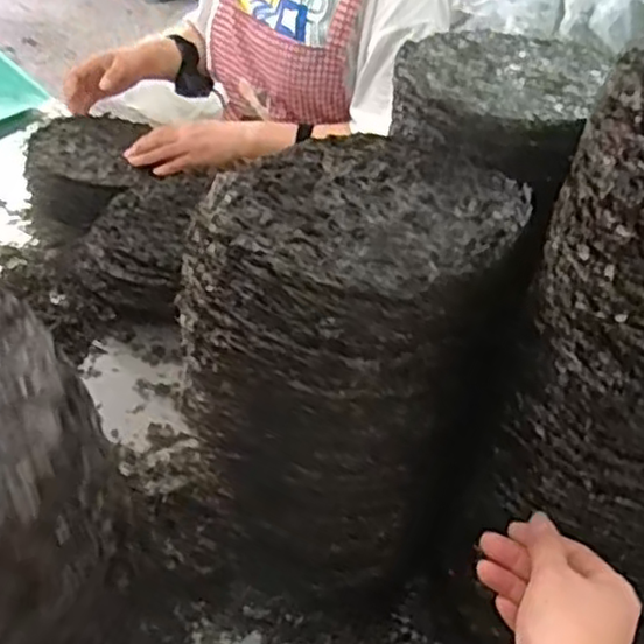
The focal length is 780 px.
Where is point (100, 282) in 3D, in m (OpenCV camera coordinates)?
(-0.247, -0.044, 0.877)

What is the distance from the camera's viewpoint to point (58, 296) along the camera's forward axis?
901 mm

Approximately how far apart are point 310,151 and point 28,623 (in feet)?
1.177

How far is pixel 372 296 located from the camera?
1.407ft

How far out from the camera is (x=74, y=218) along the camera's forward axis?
1.007m

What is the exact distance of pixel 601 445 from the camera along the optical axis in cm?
43.2

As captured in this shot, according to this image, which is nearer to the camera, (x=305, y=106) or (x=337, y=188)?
(x=337, y=188)

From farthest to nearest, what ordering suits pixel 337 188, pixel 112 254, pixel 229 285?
pixel 112 254 → pixel 337 188 → pixel 229 285

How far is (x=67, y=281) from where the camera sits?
926 millimetres

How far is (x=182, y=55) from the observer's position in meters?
1.246

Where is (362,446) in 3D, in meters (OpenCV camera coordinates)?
(0.026, 0.080, 0.503)

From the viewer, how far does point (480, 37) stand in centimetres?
66.9

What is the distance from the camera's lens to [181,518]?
0.644 meters

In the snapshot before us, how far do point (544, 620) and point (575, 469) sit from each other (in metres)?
0.096

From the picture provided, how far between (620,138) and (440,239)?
123mm

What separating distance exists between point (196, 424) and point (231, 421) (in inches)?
1.32

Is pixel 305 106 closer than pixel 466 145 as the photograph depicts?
No

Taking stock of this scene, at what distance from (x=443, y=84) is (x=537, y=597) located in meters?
0.362

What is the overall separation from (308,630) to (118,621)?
0.194 m

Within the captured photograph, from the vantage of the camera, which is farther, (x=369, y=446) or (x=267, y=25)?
(x=267, y=25)

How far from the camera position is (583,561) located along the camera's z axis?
1.448ft

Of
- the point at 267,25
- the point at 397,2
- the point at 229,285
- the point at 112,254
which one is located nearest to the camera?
the point at 229,285

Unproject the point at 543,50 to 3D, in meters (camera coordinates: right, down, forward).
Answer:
(0.184, -0.226, 0.658)
